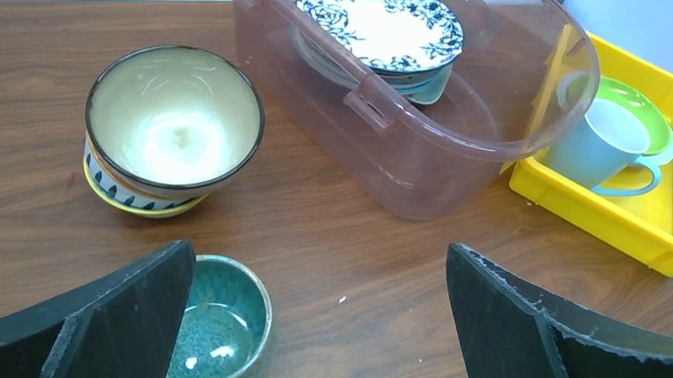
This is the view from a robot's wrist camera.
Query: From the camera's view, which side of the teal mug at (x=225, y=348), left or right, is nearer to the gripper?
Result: right
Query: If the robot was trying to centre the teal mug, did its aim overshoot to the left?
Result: no
